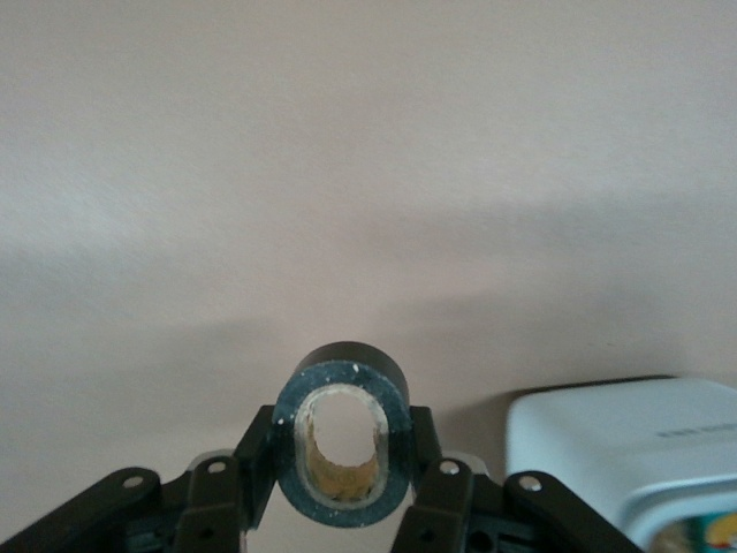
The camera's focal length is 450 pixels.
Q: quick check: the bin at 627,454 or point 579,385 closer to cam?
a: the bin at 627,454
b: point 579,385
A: a: the bin at 627,454
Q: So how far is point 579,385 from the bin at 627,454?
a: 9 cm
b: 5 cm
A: a: 9 cm
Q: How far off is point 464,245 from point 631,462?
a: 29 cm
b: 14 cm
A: b: 14 cm
